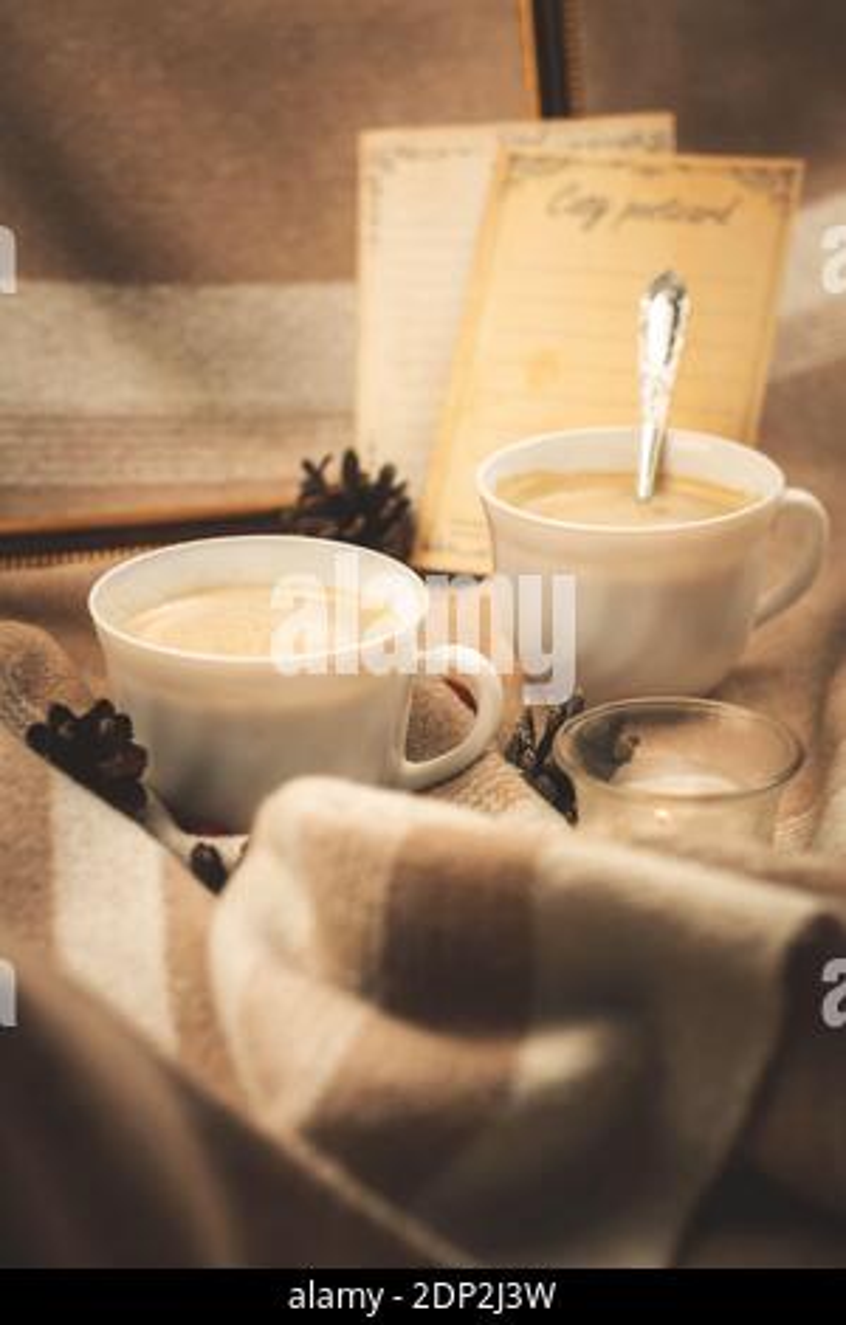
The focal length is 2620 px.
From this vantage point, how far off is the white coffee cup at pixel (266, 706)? 64.8 centimetres.
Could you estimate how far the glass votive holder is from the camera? 68.3 centimetres.
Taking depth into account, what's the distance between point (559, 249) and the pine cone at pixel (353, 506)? 10.6 centimetres.
